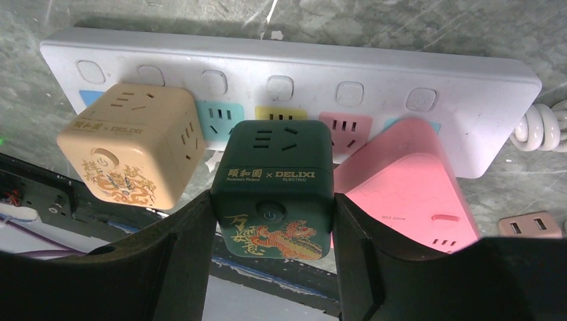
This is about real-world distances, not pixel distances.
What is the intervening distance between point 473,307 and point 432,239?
0.644 feet

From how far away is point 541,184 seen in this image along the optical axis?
23.9 centimetres

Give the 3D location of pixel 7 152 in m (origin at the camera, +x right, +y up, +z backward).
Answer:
(-0.305, 0.008, -0.311)

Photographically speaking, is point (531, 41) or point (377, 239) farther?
point (531, 41)

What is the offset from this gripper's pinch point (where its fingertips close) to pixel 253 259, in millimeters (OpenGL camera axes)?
(-44, -120, -252)

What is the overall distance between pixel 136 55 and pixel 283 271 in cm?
33.0

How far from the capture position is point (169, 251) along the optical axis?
79mm

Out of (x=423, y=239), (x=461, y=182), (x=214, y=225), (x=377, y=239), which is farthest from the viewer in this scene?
(x=461, y=182)

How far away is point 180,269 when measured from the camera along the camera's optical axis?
0.287ft

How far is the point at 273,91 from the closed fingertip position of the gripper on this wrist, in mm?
67

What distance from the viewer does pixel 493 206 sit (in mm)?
264

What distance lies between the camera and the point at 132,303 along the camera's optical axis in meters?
0.061

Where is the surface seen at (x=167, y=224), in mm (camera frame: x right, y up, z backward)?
(-40, -22, -96)

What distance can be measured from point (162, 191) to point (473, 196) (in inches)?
10.08

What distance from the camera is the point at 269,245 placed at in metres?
0.147

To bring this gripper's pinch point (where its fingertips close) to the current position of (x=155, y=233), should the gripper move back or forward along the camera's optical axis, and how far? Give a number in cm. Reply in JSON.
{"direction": "back", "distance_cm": 6.2}

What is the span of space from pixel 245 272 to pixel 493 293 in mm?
417

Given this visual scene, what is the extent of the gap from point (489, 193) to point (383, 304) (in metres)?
0.245

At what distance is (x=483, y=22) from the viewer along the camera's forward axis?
0.540ft

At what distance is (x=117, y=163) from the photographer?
15.4 cm

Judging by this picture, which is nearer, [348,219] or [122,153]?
[348,219]

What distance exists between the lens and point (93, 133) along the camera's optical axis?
0.148 meters

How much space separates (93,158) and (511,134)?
0.841 feet

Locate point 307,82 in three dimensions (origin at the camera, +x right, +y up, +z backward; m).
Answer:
(0.011, 0.045, -0.173)

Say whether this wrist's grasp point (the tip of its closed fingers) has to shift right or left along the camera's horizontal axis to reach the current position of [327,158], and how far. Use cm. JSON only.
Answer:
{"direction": "right", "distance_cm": 2.5}

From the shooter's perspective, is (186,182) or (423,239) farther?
(423,239)

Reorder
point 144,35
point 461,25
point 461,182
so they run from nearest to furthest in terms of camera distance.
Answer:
point 461,25 < point 144,35 < point 461,182
